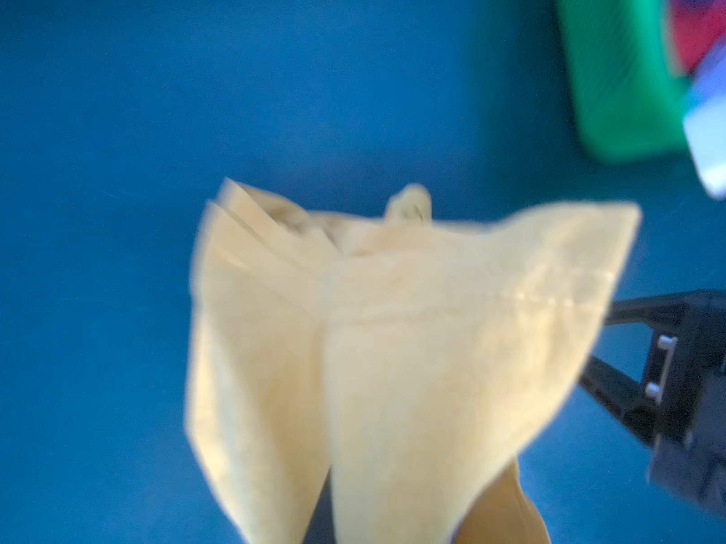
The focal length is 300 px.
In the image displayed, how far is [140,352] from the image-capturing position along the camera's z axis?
24.0 cm

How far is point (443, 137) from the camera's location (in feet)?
0.888

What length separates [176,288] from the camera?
0.244 metres

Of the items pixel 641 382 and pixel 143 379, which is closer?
pixel 641 382

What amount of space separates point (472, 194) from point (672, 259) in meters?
0.199

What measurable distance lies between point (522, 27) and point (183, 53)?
290 millimetres

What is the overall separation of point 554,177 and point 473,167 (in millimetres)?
75

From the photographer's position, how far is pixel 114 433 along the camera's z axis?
23.6 centimetres

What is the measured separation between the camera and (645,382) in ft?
0.446

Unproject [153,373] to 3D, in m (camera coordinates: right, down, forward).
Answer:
(-0.171, 0.077, 0.240)

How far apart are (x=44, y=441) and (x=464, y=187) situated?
397 mm

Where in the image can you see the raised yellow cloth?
[394, 353]

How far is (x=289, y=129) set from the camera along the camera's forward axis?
25.7 centimetres

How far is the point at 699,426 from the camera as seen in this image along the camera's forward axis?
0.115 meters

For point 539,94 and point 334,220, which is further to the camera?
point 539,94

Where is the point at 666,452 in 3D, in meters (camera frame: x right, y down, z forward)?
(0.119, 0.066, 0.120)

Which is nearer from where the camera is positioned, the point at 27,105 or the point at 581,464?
the point at 27,105

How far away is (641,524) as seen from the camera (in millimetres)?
280
